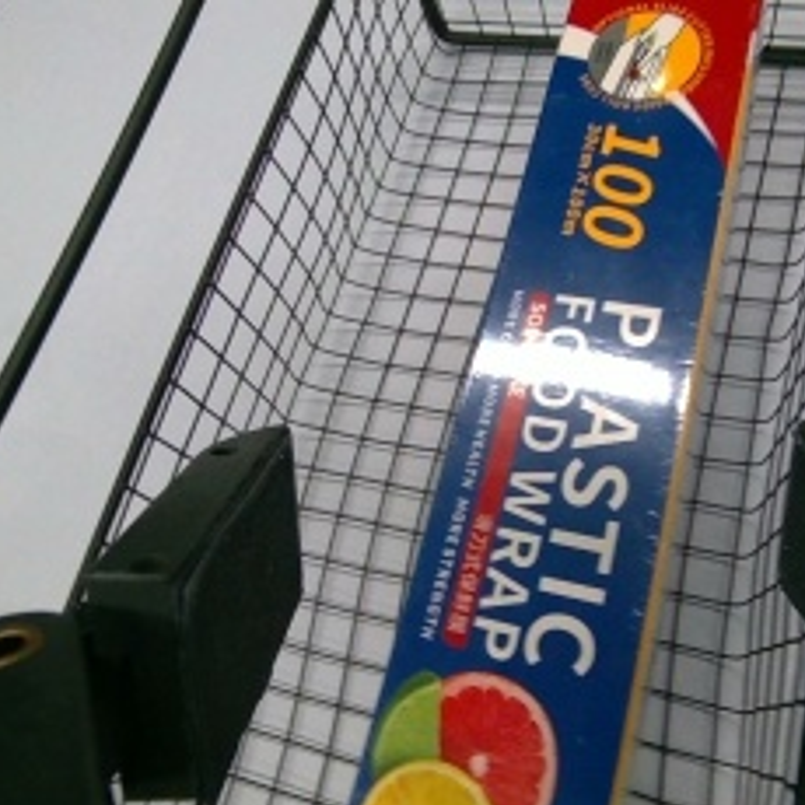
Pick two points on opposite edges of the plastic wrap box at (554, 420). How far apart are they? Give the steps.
Actual size ≈ 5.0 cm
Edges: (460, 399), (679, 448)
Apparent size = √((679 − 460)² + (448 − 399)²) = 224 px
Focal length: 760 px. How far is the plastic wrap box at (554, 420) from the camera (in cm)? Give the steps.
Distance = focal length × actual size / apparent size = 760 × 5.0 / 224 = 17.0 cm
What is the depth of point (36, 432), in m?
0.272
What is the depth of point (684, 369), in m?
0.170
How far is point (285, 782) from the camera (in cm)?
21.2
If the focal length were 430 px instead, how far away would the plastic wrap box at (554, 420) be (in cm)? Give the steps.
Distance = focal length × actual size / apparent size = 430 × 5.0 / 224 = 9.6 cm
